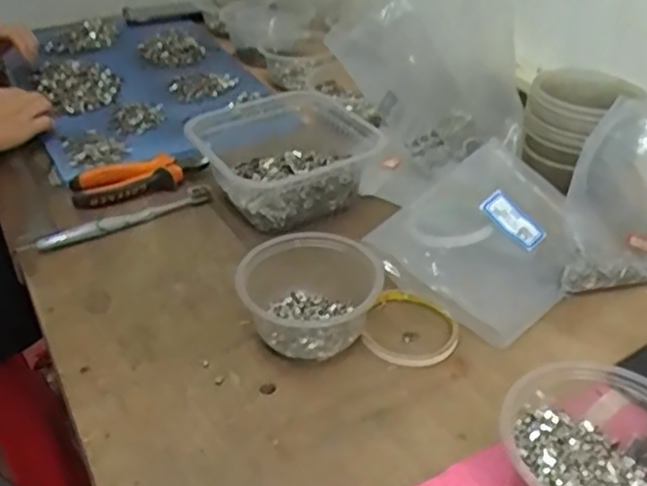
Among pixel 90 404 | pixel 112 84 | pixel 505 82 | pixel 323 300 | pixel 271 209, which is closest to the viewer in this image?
pixel 90 404

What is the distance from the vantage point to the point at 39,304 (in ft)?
1.993

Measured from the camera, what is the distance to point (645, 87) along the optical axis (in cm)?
70.9

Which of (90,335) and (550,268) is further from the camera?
(550,268)

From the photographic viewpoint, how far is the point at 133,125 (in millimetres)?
841

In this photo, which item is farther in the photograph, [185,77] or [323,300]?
[185,77]

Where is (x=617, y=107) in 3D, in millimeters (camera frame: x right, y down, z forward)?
(239, -110, 560)

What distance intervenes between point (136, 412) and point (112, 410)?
0.70 inches

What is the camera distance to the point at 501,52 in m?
0.753

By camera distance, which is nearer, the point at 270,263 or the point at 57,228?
the point at 270,263

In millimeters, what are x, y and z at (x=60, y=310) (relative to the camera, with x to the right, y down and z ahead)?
(-228, 59, 600)

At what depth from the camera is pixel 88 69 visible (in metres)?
0.980

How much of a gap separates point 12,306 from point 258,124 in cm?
42.9

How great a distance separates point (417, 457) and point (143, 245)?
33.3 centimetres

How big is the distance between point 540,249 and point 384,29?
257 millimetres

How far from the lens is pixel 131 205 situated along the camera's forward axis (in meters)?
0.717

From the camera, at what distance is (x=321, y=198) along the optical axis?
0.688 meters

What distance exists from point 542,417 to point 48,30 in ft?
3.014

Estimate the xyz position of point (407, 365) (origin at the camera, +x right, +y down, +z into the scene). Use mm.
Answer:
(67, 97, 550)

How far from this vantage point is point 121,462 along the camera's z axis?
48.1cm

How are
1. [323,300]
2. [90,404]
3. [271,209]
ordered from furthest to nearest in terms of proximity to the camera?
1. [271,209]
2. [323,300]
3. [90,404]

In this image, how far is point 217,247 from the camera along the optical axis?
2.226 ft

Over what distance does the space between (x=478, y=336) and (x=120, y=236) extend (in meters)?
0.360
